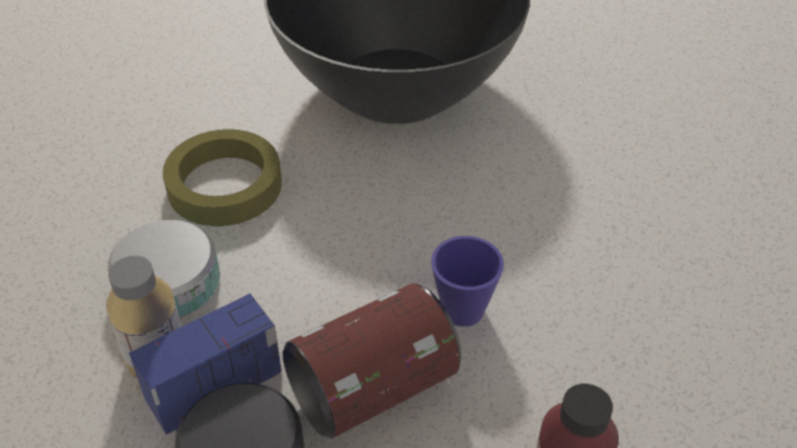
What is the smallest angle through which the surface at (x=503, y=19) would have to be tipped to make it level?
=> Approx. 62 deg
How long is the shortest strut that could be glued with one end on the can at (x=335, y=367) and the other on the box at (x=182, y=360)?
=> Approx. 1.0 cm
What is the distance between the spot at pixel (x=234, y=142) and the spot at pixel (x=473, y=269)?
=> Approx. 26.7 cm
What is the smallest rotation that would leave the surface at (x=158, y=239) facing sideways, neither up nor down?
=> Approx. 90 deg
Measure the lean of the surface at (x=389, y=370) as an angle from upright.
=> Approx. 39 deg
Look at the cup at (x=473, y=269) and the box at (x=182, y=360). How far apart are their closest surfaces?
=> Approx. 12.5 cm
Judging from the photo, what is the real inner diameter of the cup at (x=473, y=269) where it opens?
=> Approx. 4.9 cm
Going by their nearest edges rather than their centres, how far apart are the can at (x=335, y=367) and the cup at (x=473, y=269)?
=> Approx. 1.7 cm
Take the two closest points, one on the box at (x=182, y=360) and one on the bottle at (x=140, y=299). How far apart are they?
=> Approx. 0.7 cm
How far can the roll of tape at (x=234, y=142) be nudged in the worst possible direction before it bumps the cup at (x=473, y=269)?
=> Approx. 17.9 cm
